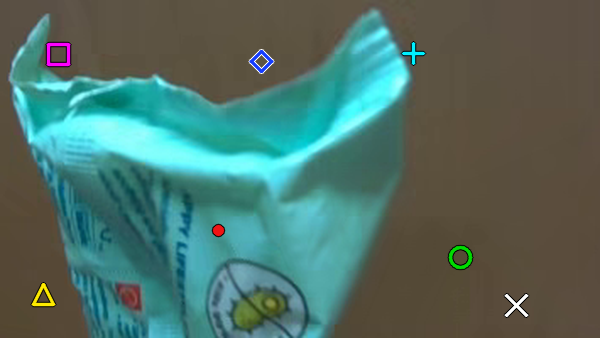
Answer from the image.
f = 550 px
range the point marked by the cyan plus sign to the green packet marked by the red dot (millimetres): 278
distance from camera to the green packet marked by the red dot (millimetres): 66
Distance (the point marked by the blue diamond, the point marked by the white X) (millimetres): 286
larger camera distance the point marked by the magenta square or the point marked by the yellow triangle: point marked by the yellow triangle
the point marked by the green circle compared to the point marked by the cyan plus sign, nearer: point marked by the cyan plus sign
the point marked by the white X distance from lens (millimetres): 446
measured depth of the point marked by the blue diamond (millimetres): 321
